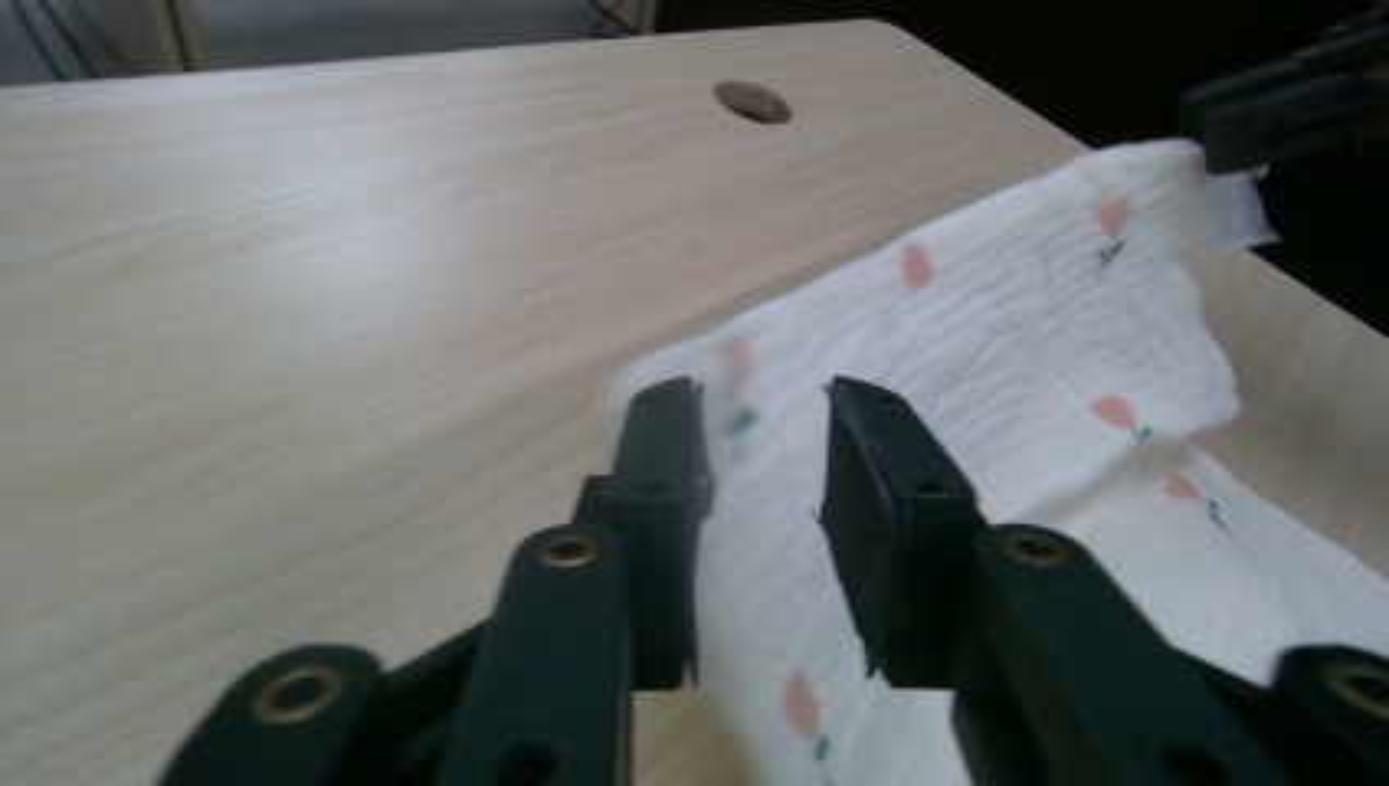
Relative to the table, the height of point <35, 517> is 0.0 cm.
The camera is 18.2 cm above the table.
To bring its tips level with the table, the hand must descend 9.8 cm.
